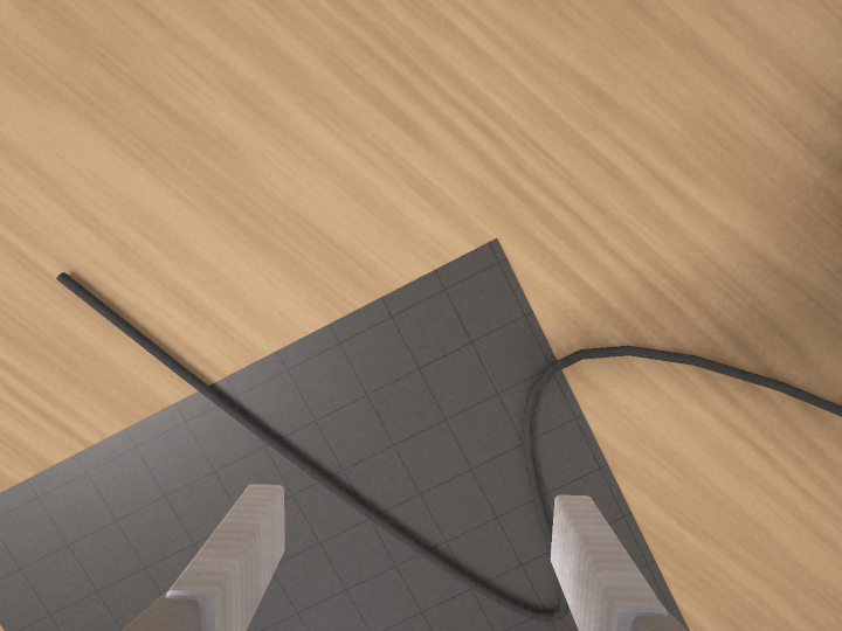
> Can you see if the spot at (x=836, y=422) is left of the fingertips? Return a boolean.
False
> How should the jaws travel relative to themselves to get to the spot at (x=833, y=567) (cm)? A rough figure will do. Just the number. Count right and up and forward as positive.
[19, -8, 11]
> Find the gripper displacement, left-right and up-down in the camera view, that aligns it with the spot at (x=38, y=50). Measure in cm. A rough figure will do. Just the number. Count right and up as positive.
[-16, 15]
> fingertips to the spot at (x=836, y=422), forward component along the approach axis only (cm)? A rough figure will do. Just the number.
11
